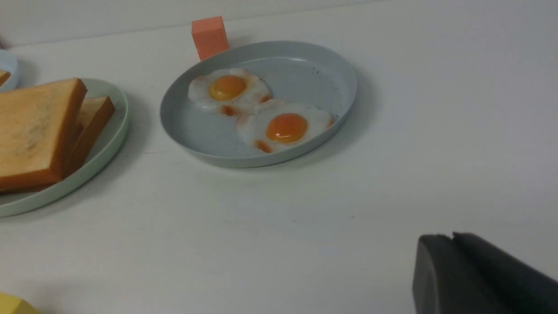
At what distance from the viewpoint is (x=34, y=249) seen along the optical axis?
314mm

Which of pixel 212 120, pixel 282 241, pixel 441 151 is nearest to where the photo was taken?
pixel 282 241

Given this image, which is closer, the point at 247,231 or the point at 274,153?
the point at 247,231

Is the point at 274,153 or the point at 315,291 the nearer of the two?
the point at 315,291

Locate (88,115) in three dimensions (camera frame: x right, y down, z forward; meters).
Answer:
(-0.184, -0.040, 0.404)

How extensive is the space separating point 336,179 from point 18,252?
247 millimetres

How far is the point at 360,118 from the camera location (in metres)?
0.365

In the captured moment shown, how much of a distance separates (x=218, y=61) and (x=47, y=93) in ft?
0.550

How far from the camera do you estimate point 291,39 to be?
0.495 meters

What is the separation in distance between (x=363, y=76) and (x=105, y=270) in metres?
0.288

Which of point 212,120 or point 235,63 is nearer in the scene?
point 212,120

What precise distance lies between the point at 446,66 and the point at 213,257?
0.284m

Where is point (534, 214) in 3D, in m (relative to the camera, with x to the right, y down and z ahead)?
(0.163, 0.037, 0.263)

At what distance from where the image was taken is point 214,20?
47.5 centimetres

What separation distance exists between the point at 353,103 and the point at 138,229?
0.215m

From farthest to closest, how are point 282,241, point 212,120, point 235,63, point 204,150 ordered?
point 235,63
point 212,120
point 204,150
point 282,241

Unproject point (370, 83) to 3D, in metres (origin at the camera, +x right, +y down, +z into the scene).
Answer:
(0.089, -0.071, 0.402)

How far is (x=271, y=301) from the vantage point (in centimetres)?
25.1

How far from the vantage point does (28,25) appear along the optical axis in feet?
1.888

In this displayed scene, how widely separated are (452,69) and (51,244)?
37.8 centimetres

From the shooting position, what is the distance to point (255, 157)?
0.327m

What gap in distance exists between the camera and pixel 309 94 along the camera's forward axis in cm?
39.9

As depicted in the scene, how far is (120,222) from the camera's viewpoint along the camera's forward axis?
1.051 feet
